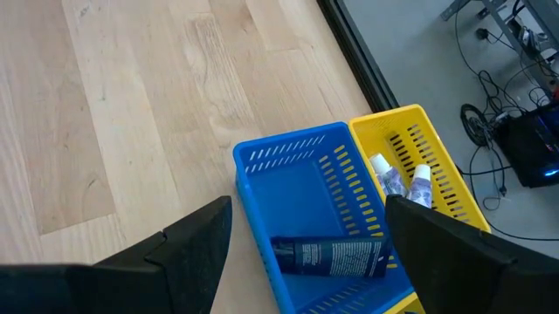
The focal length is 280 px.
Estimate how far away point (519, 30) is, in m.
2.14
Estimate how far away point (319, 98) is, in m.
0.33
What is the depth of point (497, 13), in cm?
219.0
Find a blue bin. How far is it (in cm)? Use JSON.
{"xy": [300, 201], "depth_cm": 27.2}
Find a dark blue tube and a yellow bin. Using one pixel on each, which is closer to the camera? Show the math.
Dark blue tube: pixel (332, 255), depth ≈ 22.2 cm
Yellow bin: pixel (437, 157), depth ≈ 30.0 cm
Compare the depths: 22.2 < 30.0
Closer: dark blue tube
